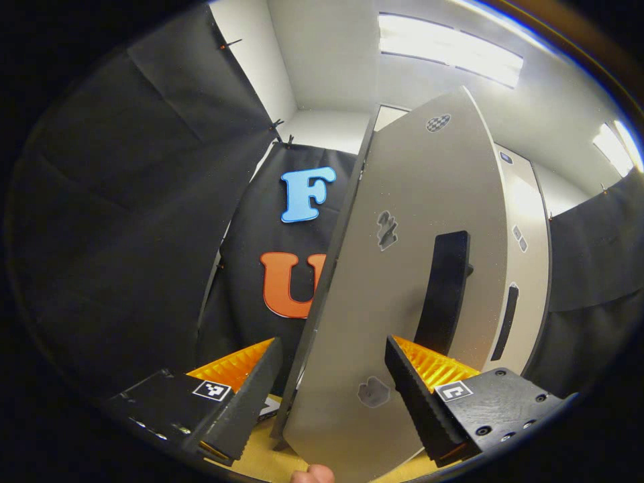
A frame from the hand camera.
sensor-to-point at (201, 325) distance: 26.7 inches
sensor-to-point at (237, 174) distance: 32.9 inches
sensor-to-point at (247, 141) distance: 33.0 inches
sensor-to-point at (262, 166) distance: 39.3 inches
